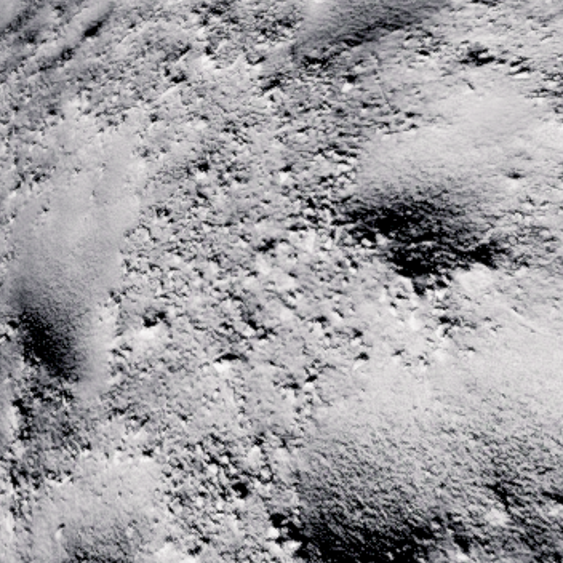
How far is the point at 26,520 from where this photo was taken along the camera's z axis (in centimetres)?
289

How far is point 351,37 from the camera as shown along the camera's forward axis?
94.2 inches

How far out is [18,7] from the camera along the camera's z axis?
612 centimetres

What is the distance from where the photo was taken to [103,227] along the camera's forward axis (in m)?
3.32

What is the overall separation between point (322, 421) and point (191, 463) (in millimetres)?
669

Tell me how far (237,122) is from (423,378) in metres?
1.75

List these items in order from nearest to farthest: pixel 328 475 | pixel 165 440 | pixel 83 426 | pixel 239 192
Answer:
1. pixel 328 475
2. pixel 165 440
3. pixel 239 192
4. pixel 83 426

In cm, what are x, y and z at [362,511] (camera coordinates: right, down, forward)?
(28, 74, 173)

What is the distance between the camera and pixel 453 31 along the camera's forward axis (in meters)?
1.99

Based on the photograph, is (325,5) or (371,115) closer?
(371,115)

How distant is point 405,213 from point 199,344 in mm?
1132

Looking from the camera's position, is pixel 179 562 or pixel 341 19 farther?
pixel 341 19

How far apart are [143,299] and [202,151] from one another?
865 mm

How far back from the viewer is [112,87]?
154 inches

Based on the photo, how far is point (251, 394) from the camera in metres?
2.17

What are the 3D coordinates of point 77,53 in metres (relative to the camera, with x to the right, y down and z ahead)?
(-1.73, -1.99, 4.57)

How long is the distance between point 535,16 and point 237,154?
1.55 metres

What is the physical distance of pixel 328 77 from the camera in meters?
2.41

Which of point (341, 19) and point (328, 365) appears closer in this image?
point (328, 365)

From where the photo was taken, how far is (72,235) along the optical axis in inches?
139

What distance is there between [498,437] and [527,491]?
6.2 inches

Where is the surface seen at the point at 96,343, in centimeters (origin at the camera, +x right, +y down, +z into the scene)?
(-96, 31, 297)

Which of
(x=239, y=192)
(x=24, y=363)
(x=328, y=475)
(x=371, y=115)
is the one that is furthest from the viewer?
(x=24, y=363)
